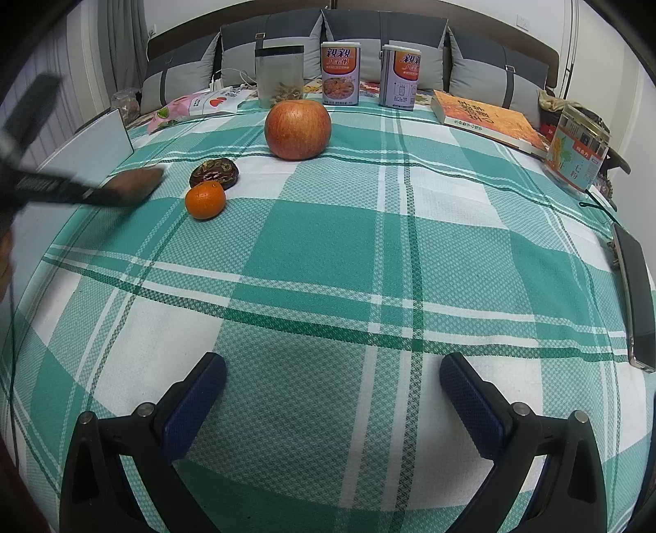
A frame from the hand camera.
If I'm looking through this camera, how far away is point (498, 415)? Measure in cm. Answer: approximately 5.8 centimeters
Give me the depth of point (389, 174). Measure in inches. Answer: approximately 8.0 inches
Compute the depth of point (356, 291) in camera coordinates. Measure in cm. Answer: approximately 13.4 centimeters
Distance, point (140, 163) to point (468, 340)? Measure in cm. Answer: approximately 43.6 centimeters
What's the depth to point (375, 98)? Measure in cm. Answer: approximately 39.5 centimeters
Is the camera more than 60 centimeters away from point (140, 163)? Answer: no
